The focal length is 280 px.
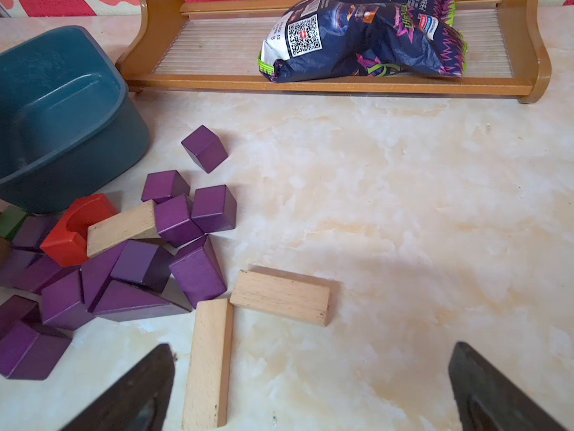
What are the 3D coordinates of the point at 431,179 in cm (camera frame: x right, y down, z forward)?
(13.7, -3.2, 25.7)

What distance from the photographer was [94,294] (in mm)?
237

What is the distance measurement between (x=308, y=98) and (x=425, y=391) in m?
0.293

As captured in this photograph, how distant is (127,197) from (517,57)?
17.55 inches

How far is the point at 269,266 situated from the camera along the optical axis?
0.248 m

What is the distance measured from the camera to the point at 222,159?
31.4cm

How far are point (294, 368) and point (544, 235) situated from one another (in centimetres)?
21.8

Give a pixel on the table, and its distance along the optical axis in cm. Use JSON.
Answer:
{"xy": [472, 216], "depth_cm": 23.2}

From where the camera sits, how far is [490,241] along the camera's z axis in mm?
220

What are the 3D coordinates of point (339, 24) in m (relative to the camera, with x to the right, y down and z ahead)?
(0.051, -0.172, 0.262)

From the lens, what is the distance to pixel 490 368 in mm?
81

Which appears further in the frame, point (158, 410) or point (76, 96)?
point (76, 96)

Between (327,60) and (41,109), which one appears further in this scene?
(41,109)

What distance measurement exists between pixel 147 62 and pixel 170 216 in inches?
10.95

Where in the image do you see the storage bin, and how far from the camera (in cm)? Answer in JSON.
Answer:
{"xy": [97, 164], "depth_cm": 30.2}

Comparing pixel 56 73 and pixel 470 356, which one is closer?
pixel 470 356

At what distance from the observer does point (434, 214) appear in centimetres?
24.0

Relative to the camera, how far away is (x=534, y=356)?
0.595 ft

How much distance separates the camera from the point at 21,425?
230 mm
